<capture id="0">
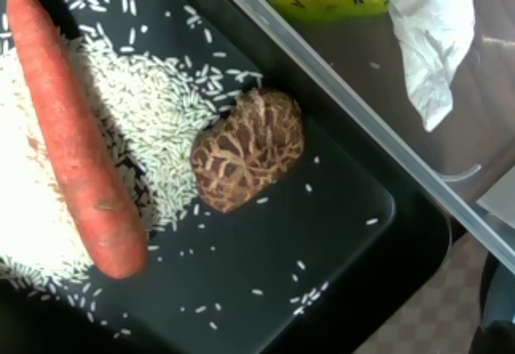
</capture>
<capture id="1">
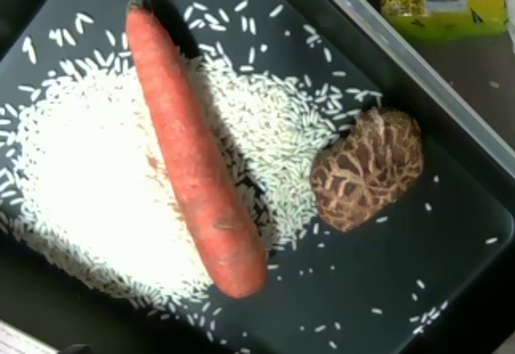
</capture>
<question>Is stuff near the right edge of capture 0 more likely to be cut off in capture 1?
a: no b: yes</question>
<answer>b: yes</answer>
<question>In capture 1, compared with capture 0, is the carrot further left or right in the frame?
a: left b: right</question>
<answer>b: right</answer>
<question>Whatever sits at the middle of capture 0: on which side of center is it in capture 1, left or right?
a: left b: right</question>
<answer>b: right</answer>
